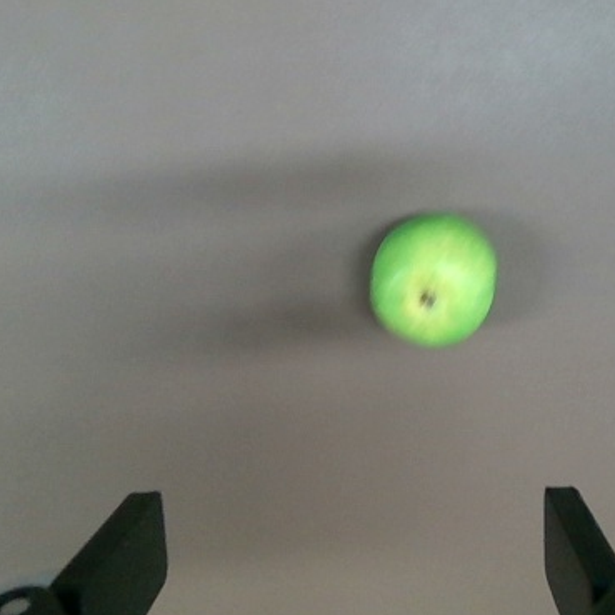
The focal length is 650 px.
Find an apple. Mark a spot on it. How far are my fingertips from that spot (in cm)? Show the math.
Where the fingertips would meet: pixel (354, 500), depth ≈ 16.4 cm
Apple: pixel (435, 262), depth ≈ 37.6 cm
Ahead = object depth − fingertip depth = 37.6 − 16.4 = 21.2 cm
Right of the fingertips ≈ 3.3 cm
Down from the fingertips ≈ -6.2 cm
Total distance = √(ahead² + right² + down²) = √(21.2² + 3.3² + (-6.2)²) = 22.3 cm
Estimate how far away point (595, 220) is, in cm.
41.9
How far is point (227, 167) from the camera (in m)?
0.421
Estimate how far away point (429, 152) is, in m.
0.413
